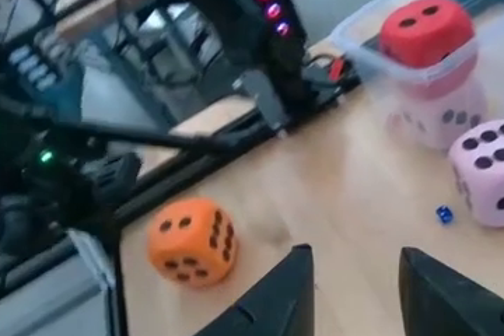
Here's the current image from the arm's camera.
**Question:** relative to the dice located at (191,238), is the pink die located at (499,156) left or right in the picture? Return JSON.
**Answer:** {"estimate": "right"}

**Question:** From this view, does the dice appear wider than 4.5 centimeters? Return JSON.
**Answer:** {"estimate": true}

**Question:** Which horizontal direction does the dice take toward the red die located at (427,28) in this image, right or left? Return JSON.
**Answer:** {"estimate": "right"}

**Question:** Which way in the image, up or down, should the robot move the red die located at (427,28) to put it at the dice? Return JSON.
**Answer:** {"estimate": "down"}

